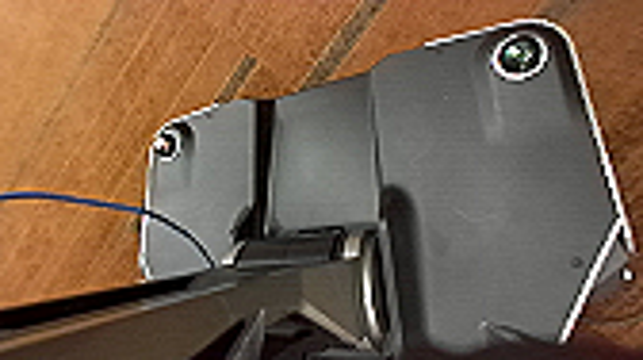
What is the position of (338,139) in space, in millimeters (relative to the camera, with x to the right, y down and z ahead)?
(26, -58, 496)

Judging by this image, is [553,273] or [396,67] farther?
[396,67]

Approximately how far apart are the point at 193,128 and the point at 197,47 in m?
0.466

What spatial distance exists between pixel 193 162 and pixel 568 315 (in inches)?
21.02

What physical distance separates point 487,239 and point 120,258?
3.290 ft

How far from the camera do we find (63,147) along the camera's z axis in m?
1.129

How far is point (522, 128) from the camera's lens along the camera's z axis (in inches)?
14.90

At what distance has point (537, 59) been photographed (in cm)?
37.7

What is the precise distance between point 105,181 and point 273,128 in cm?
74.2

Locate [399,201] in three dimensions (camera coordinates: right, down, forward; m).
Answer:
(0.093, 0.025, 0.407)

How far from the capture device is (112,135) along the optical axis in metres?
1.040

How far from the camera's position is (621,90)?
563 millimetres

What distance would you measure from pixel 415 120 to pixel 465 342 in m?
0.252

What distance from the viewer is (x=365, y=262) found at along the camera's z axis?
1.094 ft

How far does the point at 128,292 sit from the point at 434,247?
0.302 meters

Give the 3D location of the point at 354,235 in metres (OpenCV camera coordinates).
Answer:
(0.034, 0.057, 0.353)

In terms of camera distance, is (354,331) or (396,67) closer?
(354,331)

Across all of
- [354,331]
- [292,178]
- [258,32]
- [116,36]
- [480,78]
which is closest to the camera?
[354,331]

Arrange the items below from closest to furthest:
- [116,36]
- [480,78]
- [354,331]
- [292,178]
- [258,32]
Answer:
1. [354,331]
2. [480,78]
3. [292,178]
4. [258,32]
5. [116,36]

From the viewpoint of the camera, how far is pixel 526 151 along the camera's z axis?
1.228 ft

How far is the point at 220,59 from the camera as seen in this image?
90.6 cm

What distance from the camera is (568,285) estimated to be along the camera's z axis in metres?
0.339

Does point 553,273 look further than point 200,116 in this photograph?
No
